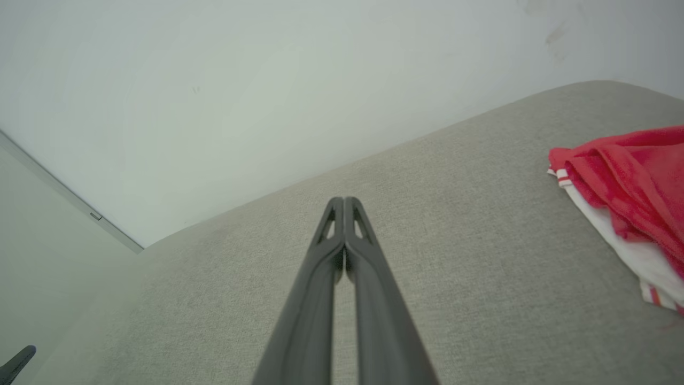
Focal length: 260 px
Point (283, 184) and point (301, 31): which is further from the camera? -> Point (283, 184).
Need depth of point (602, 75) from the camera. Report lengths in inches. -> Roughly 20.9 inches.
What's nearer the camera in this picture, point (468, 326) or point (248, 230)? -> Point (468, 326).
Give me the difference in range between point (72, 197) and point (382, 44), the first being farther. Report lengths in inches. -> Roughly 12.8 inches.
